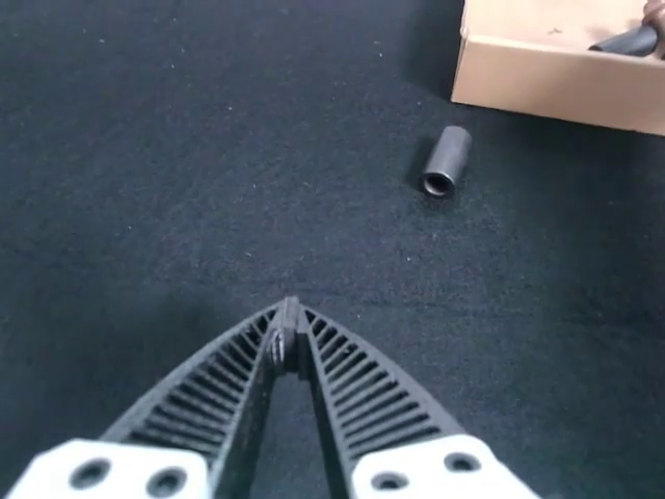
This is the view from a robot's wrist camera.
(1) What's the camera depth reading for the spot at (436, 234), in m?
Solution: ~0.210 meters
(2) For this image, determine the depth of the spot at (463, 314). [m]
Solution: ~0.190 meters
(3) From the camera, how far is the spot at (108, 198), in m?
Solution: ~0.219 meters
